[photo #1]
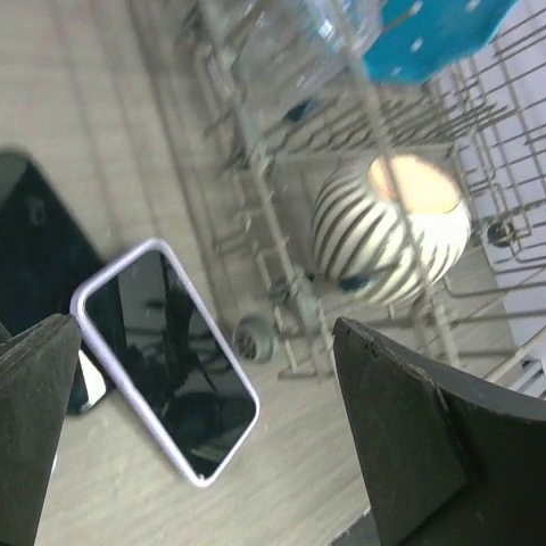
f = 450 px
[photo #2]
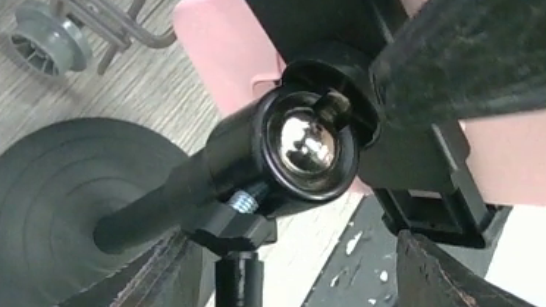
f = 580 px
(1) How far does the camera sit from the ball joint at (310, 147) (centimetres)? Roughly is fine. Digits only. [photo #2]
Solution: 12
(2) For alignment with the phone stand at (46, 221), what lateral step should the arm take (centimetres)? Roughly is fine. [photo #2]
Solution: left: 11
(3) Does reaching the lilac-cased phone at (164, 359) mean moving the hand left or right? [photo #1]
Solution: left
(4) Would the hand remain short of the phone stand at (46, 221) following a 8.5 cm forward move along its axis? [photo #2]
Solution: no
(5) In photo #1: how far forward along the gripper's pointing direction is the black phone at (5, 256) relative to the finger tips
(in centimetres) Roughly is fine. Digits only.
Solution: 8
